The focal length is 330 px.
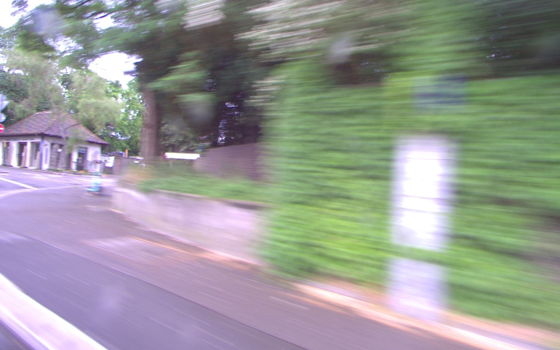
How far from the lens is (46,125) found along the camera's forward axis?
32983 millimetres

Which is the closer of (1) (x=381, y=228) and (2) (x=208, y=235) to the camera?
(1) (x=381, y=228)

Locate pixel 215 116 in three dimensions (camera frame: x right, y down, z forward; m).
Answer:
(-2.30, -2.01, 12.04)

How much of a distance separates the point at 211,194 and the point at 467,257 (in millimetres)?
4446

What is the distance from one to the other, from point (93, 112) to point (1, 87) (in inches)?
859

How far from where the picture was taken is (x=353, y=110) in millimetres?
4457

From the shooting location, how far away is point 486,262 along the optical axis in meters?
3.60

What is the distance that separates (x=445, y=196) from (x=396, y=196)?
56cm

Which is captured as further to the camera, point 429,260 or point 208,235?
point 208,235

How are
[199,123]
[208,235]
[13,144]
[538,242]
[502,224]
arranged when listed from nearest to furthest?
1. [538,242]
2. [502,224]
3. [208,235]
4. [199,123]
5. [13,144]

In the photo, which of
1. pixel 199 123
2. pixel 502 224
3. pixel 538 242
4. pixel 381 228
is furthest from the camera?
pixel 199 123

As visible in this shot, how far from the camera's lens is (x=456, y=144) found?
3.74m

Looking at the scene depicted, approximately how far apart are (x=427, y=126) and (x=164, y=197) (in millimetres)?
5444

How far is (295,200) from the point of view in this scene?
4.64 meters

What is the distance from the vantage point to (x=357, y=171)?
14.6ft

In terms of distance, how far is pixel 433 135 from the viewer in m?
3.68

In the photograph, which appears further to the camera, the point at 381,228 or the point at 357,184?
the point at 357,184

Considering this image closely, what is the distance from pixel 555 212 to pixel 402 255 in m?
1.54

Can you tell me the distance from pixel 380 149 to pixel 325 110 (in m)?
0.96

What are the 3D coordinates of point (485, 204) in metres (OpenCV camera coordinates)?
(2.39, 0.33, 3.70)

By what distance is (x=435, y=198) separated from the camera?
366cm

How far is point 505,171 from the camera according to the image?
3.43 m

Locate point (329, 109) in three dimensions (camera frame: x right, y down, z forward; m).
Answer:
(0.71, -0.89, 4.70)
